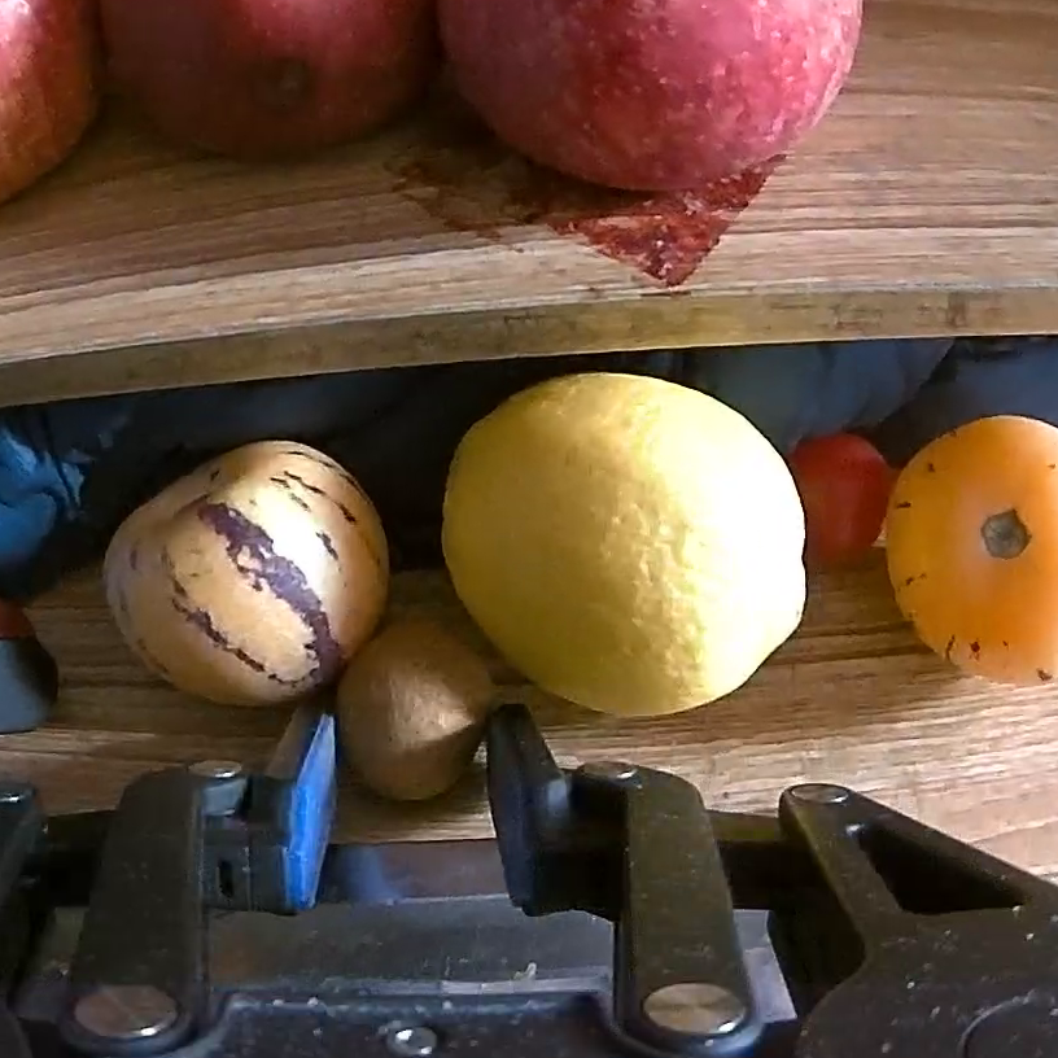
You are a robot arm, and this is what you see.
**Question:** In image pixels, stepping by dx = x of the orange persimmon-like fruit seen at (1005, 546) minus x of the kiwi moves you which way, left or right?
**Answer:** Right

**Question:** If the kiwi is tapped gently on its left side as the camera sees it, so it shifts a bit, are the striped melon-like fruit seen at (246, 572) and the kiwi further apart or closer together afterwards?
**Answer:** Further apart

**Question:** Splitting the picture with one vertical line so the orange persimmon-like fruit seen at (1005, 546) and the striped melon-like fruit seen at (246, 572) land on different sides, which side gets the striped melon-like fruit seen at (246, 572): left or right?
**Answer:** Left

